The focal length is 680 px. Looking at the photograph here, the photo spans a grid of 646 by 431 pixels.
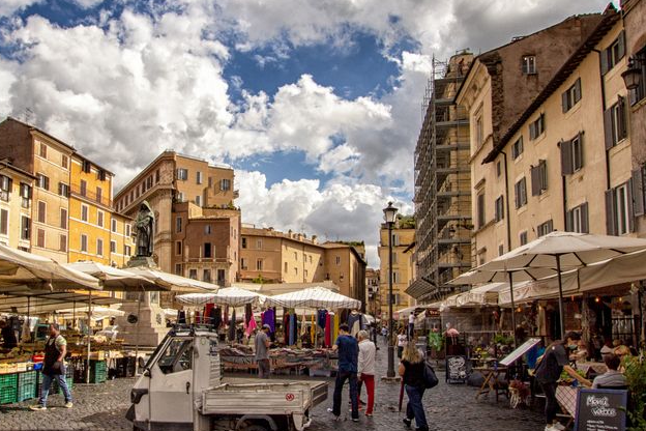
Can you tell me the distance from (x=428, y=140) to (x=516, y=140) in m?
26.8

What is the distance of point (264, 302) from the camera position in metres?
24.8

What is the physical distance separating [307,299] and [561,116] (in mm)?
11633

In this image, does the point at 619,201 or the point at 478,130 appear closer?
the point at 619,201

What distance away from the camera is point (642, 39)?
60.7 ft

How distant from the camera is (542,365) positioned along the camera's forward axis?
12144 millimetres

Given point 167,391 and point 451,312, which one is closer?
point 167,391

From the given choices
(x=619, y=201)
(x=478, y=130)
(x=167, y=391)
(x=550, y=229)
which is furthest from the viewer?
(x=478, y=130)

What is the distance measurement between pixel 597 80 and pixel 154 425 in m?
18.3

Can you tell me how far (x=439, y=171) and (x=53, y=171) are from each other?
3267 centimetres

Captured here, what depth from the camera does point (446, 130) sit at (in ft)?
170

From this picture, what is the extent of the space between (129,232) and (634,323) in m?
64.7

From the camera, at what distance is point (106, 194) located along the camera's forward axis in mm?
67891

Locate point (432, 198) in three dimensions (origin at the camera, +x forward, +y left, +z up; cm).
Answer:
(5581, -872, 141)

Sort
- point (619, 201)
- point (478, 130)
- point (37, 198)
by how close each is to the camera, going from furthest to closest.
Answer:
point (37, 198), point (478, 130), point (619, 201)

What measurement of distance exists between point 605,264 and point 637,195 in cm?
690

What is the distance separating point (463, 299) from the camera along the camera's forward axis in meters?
26.6

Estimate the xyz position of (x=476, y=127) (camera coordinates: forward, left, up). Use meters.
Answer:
(41.99, -9.23, 5.33)

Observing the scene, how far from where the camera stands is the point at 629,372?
9891mm

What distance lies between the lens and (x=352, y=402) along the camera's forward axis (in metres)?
13.3

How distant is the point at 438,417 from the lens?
13861 millimetres

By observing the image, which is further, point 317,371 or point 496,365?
point 317,371

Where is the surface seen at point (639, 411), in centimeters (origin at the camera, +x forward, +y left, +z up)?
(965, -421, -262)
